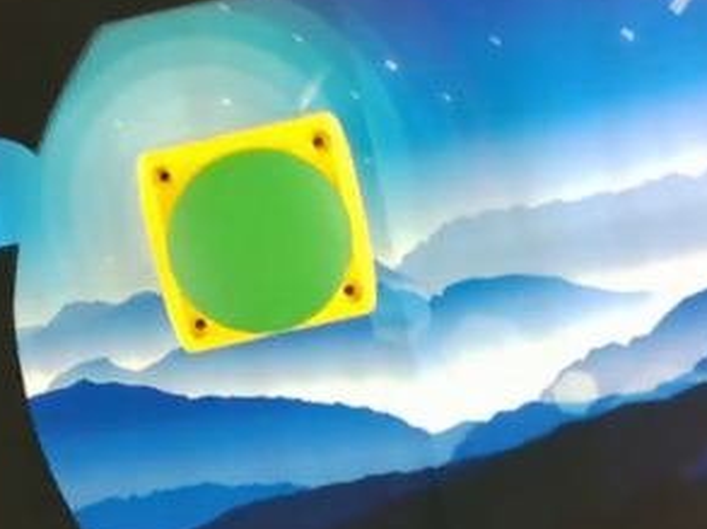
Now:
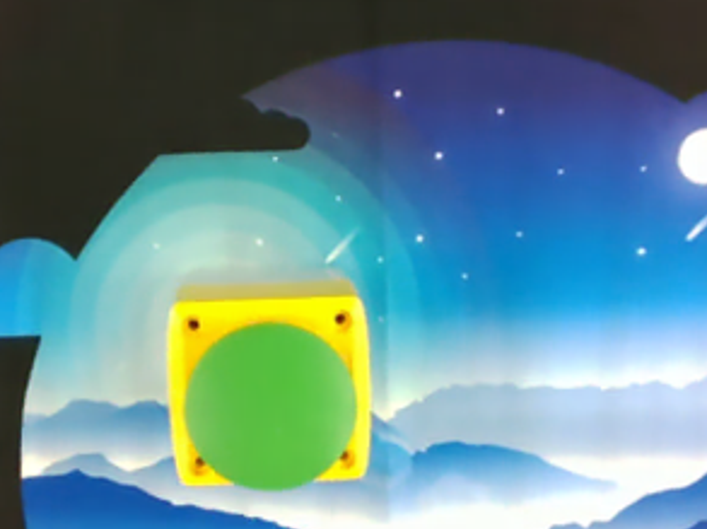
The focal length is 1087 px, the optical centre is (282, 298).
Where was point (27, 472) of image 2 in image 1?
[32, 392]
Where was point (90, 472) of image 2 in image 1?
[97, 379]
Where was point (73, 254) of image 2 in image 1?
[33, 148]
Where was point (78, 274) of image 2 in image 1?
[43, 169]
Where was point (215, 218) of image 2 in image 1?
[174, 84]
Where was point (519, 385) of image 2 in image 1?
[528, 205]
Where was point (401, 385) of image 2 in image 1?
[403, 228]
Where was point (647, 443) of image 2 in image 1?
[674, 241]
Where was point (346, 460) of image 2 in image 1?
[351, 293]
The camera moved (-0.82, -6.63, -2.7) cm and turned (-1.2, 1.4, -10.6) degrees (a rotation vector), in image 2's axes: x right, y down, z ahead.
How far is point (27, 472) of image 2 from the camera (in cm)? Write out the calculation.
Same point in image 1: (32, 392)
Lens distortion: small
With the camera's turn undone = (32, 392) rotated by (1.2, -1.4, 10.6) degrees = (-7, 319)
Shift in y = 319 - 472 = -153 px
Pixels from centre = 319 - 298 = 21 px
Depth = (focal length * move down - pixels from centre * move ahead) / shift = (1087 * (-6.63) - 21 * (-2.7)) / (-153) = (-7206.81 - (-56.7)) / (-153) = -7150.11 / (-153) = 46.7 cm
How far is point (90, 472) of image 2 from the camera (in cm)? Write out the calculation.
Same point in image 1: (97, 379)
Lens distortion: small
With the camera's turn undone = (97, 379) rotated by (1.2, -1.4, 10.6) degrees = (60, 319)
Shift in y = 319 - 472 = -153 px
Pixels from centre = 319 - 298 = 21 px
Depth = (focal length * move down - pixels from centre * move ahead) / shift = (1087 * (-6.63) - 21 * (-2.7)) / (-153) = (-7206.81 - (-56.7)) / (-153) = -7150.11 / (-153) = 46.7 cm
